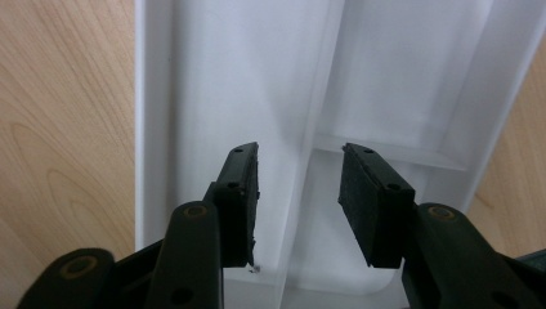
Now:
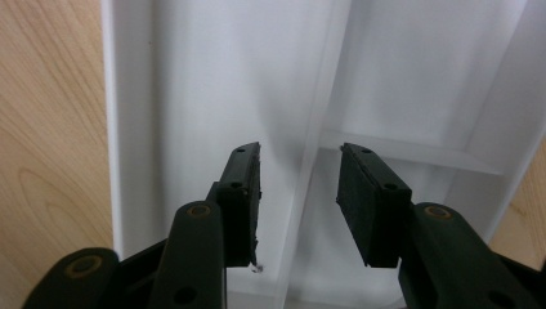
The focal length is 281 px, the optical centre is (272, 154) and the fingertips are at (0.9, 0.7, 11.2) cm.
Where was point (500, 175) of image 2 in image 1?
[465, 171]
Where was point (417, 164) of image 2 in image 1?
[400, 163]
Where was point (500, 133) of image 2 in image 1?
[467, 135]
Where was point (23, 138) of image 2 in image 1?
[53, 142]
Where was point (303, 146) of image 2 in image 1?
[300, 146]
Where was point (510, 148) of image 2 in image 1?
[475, 148]
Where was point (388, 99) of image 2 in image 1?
[373, 106]
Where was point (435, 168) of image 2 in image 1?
[414, 166]
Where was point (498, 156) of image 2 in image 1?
[465, 155]
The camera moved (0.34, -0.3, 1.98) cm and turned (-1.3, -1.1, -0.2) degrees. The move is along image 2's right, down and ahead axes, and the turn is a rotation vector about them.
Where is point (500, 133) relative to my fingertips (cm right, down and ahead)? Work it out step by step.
Match in image 1: (467, 135)
Lens distortion: small
Corrected for the turn = (467, 135) rotated by (1.3, 1.1, 0.2) degrees = (476, 129)
Shift in x = 476 - 500 = -24 px
Pixels from centre = 476 - 272 = 204 px
Depth = (focal length × move right - pixels from centre × move ahead) / shift = (281 × 0.34 - 204 × 1.98) / (-24) = (95.54 - 403.92) / (-24) = -308.38 / (-24) = 12.8 cm
Right of the camera = (x - centre x) × depth / focal length = (500 - 272) × 12.8 / 281 = 10.4 cm
Down from the camera = (y - centre y) × depth / focal length = (133 - 154) × 12.8 / 281 = -1.0 cm
From the fingertips = (right, down, depth) - fingertips = (10.4, -1.0, 12.8) - (0.9, 0.7, 11.2) = (9.5, -1.7, 1.6) cm
Would closing now pinch that exact spot? no
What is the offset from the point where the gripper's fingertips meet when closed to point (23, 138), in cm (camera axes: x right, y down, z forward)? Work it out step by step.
Match in image 1: (53, 142)
Lens distortion: small
Corrected for the turn = (53, 142) rotated by (1.3, 1.1, 0.2) degrees = (61, 135)
Shift in x = 61 - 23 = 38 px
Pixels from centre = 61 - 272 = -211 px
Depth = (focal length × move right - pixels from centre × move ahead) / shift = (281 × 0.34 - (-211) × 1.98) / 38 = (95.54 - (-417.78)) / 38 = 513.32 / 38 = 13.5 cm
Right of the camera = (x - centre x) × depth / focal length = (23 - 272) × 13.5 / 281 = -12.0 cm
Down from the camera = (y - centre y) × depth / focal length = (138 - 154) × 13.5 / 281 = -0.8 cm
From the fingertips = (right, down, depth) - fingertips = (-12.0, -0.8, 13.5) - (0.9, 0.7, 11.2) = (-12.9, -1.5, 2.3) cm
Would closing now pinch that exact spot? no
